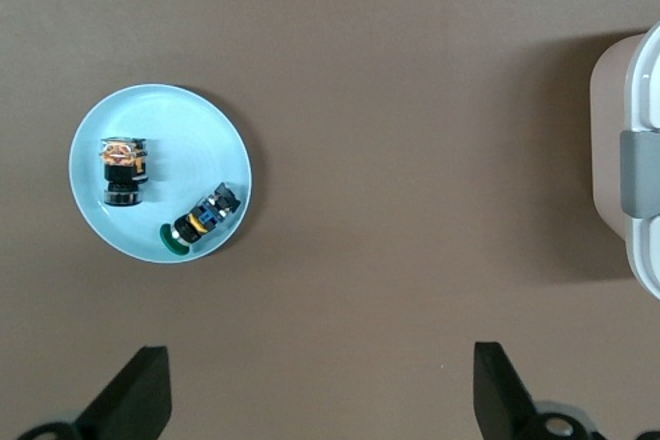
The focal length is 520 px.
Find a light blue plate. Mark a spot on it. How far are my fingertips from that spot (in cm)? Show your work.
Where the fingertips would meet: at (325, 355), depth ≈ 16.4 cm
Light blue plate: at (195, 147), depth ≈ 52.7 cm
Forward = object depth - fingertip depth = 52.7 - 16.4 = 36.3 cm
Right of the fingertips ≈ -15.5 cm
Down from the fingertips ≈ -7.6 cm
Distance = √(forward² + right² + down²) = √(36.3² + (-15.5)² + (-7.6)²) = 40.2 cm
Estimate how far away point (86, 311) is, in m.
0.567
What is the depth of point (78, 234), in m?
0.550
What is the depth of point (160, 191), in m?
0.536
